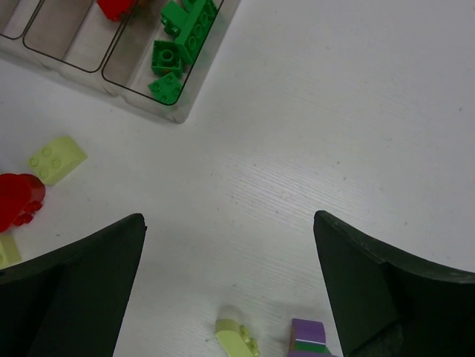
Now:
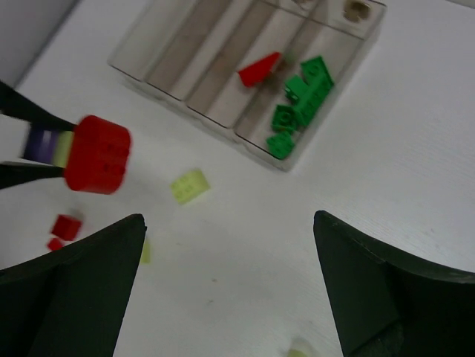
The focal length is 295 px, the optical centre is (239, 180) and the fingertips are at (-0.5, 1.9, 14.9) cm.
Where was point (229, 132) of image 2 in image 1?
[96, 78]
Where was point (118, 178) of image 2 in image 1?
out of view
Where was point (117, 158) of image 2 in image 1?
out of view
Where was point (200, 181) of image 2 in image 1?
[72, 150]
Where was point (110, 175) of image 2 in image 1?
out of view
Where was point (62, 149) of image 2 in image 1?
out of view
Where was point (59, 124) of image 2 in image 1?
out of view
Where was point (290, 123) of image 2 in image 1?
[174, 62]
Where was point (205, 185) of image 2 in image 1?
[79, 155]
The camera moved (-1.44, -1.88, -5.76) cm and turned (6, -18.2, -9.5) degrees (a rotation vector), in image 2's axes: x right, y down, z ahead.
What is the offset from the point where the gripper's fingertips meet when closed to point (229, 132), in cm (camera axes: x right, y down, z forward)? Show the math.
Match in image 1: (96, 78)
Lens distortion: small
With the camera's turn undone = (96, 78) rotated by (-6, 18.2, 9.5) degrees = (215, 106)
Parallax in y = 106 - 132 = -26 px
Pixels from centre = 106 - 180 = -74 px
Depth = (focal length * move down - pixels from centre * move ahead) / parallax = (295 * (-1.88) - (-74) * (-5.76)) / (-26) = (-554.6 - 426.24) / (-26) = -980.84 / (-26) = 37.7 cm
Right of the camera = (x - centre x) * depth / focal length = (229 - 239) * 37.7 / 295 = -1.3 cm
Down from the camera = (y - centre y) * depth / focal length = (132 - 180) * 37.7 / 295 = -6.1 cm
From the fingertips = (right, down, depth) - fingertips = (-1.3, -6.1, 37.7) - (-0.5, 1.9, 14.9) = (-0.8, -8.0, 22.8) cm
Between the fingers? no
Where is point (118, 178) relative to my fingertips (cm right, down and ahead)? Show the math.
Match in image 1: out of view, so can't triangulate
Depth ~ 24.8 cm
Right of the camera = (x - centre x) * depth / focal length = (118 - 239) * 24.8 / 295 = -10.2 cm
Down from the camera = (y - centre y) * depth / focal length = (178 - 180) * 24.8 / 295 = -0.2 cm
From the fingertips = (right, down, depth) - fingertips = (-10.2, -0.2, 24.8) - (-0.5, 1.9, 14.9) = (-9.7, -2.1, 9.9) cm
Between the fingers? no
